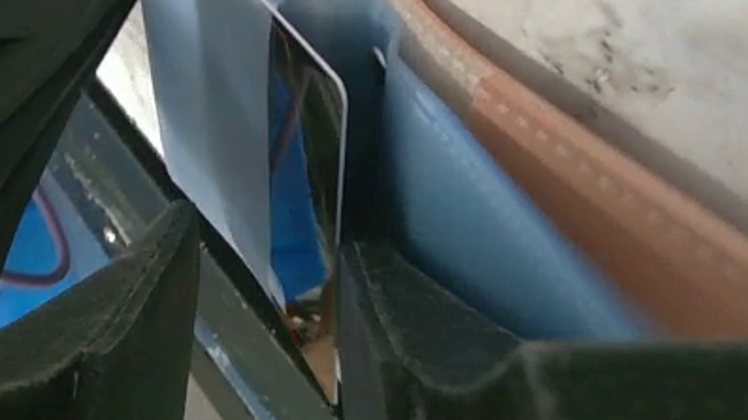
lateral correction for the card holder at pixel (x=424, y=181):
0.025 m right.
